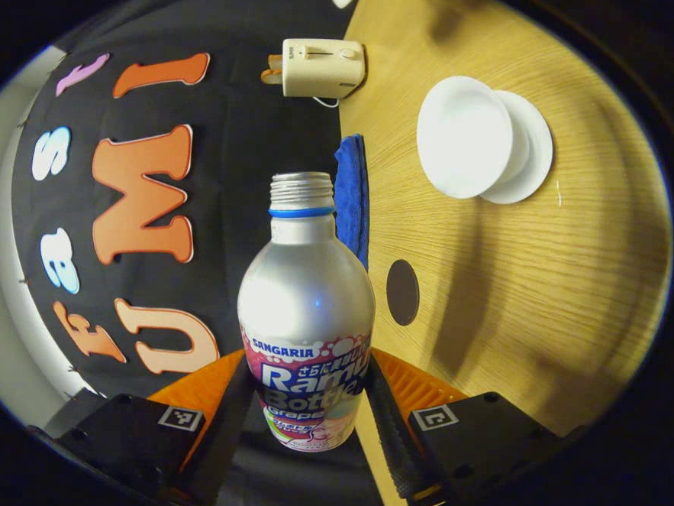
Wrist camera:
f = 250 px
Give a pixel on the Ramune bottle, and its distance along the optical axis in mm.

<306, 316>, 87mm

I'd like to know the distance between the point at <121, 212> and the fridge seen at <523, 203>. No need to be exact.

I don't see the fridge anywhere in the frame.

